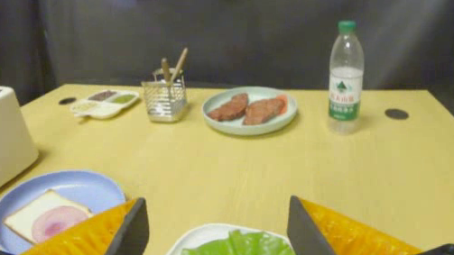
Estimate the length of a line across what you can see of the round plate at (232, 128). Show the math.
Physical span ≈ 21.2 cm
Edge pixels: (202, 111), (297, 111)
Span in pixels = 297 − 202 = 95 px
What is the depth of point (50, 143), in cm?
56.6
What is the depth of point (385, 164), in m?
0.43
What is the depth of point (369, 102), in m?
0.68
